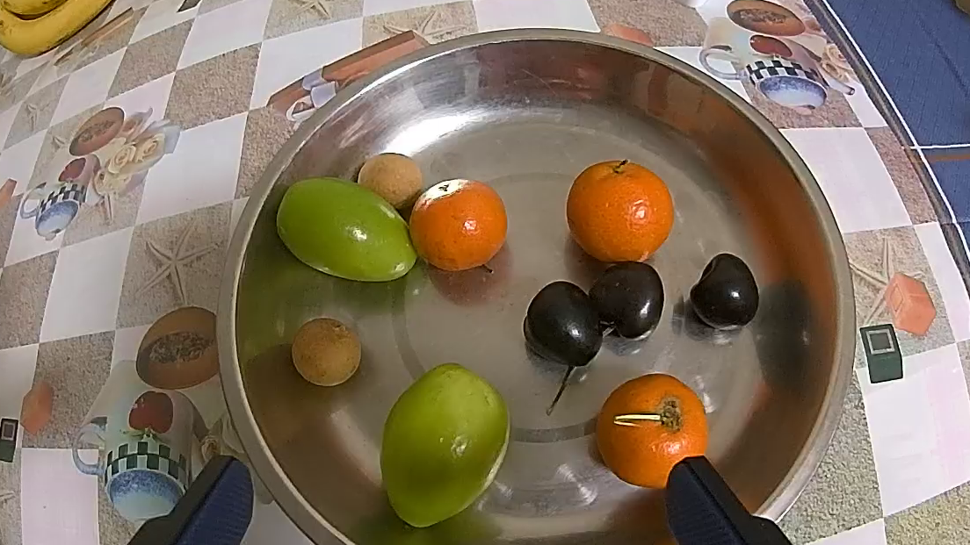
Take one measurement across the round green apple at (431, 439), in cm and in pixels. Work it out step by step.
Actual size ~ 3.9 cm
Edges: (392, 407), (487, 486)
Apparent size = sqrt((487 - 392)**2 + (486 - 407)**2) = 124 px
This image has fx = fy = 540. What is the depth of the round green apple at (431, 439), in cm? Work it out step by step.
Distance from the camera = focal length * actual size / apparent size = 540 * 3.9 / 124 = 17.0 cm
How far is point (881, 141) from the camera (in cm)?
21.1
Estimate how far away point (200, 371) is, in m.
0.22
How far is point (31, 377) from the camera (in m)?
0.23
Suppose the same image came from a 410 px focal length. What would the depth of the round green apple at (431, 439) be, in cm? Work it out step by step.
Distance from the camera = focal length * actual size / apparent size = 410 * 3.9 / 124 = 12.9 cm
